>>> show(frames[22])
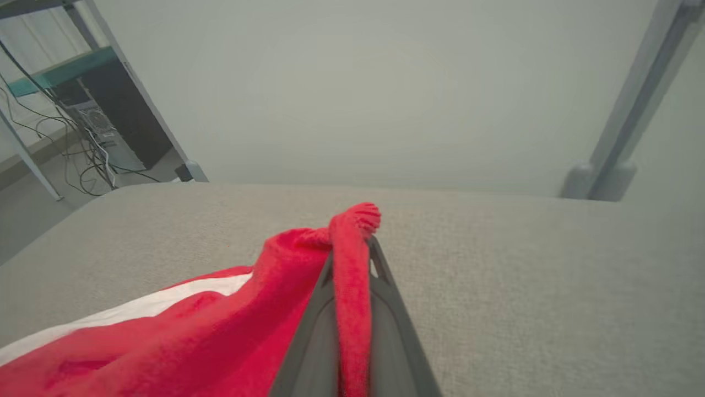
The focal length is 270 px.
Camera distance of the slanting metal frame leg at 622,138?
45.1 cm
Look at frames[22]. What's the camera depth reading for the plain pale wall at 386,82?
48.1 cm
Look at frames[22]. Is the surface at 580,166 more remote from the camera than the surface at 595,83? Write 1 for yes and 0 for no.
1
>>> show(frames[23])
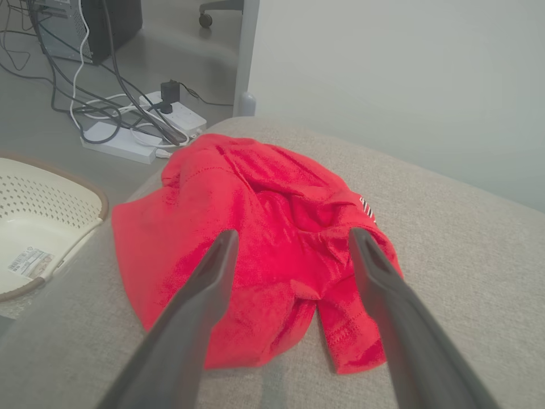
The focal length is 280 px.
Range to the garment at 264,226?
20.0 cm
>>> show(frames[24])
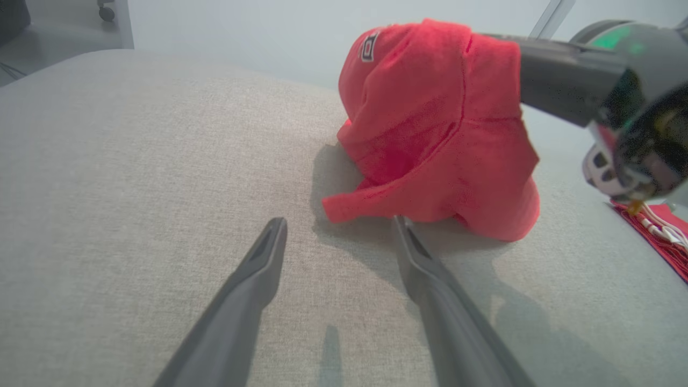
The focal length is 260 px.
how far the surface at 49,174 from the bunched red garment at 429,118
24.4 cm
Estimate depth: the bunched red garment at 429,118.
13.2 cm
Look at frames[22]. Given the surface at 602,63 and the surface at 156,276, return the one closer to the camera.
the surface at 156,276
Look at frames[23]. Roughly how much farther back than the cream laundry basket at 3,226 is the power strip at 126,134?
29.2 cm
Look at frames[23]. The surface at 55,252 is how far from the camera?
58.4 cm
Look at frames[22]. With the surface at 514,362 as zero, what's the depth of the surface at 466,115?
32.5 cm
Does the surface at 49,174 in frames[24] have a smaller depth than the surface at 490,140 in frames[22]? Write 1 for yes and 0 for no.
1
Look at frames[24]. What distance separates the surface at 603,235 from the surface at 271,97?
44.1 cm
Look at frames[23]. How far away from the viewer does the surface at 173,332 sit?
6.9 cm
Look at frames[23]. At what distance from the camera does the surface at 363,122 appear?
56.0 cm
